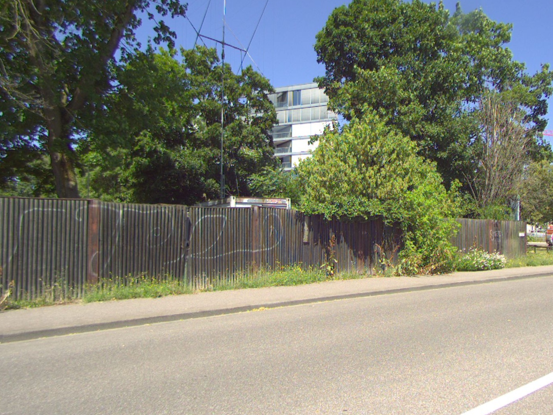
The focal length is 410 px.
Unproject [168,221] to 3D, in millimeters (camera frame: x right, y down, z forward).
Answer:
(-2515, 328, 9746)

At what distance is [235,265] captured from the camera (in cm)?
1076

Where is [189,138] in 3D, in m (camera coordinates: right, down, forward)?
(-6.37, -4.92, 31.02)

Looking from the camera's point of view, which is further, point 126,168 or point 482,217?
point 126,168

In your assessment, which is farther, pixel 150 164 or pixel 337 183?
pixel 150 164

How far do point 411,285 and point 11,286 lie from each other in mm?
9153

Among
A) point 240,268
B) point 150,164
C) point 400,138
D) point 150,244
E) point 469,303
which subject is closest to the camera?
point 469,303

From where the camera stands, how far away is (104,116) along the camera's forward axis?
51.8 ft

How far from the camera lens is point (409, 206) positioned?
16357 millimetres

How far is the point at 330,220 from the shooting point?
495 inches

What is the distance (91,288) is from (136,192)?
2630 cm

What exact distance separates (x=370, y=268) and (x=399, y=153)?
6089mm

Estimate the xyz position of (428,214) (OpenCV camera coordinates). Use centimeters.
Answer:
(559, 25, 1453)

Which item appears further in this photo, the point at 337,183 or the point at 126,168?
the point at 126,168

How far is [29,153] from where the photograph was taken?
19604 mm

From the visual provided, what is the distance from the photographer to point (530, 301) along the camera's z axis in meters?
8.43

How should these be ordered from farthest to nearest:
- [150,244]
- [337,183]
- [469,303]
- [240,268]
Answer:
[337,183] > [240,268] > [150,244] > [469,303]

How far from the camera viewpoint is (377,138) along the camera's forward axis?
16.4m

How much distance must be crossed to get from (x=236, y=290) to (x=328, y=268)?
3754 mm

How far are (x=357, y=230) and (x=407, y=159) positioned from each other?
209 inches

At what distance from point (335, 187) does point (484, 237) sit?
23.3 ft

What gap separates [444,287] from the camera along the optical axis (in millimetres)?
10565

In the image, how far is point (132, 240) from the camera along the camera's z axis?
9.41 metres
